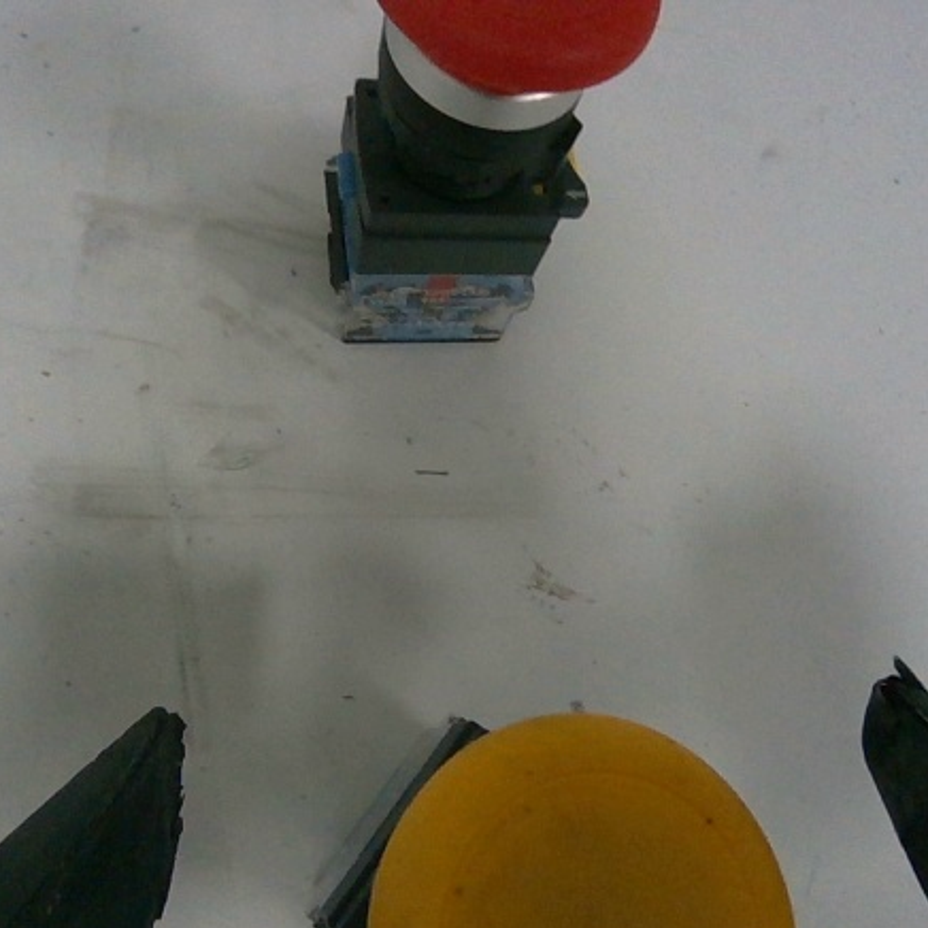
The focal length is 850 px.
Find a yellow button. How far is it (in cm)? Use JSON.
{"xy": [575, 873], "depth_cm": 7.1}
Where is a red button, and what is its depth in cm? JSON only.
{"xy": [509, 47], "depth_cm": 9.8}
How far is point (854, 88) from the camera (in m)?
0.21
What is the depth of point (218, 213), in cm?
16.7
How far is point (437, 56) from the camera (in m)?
0.10
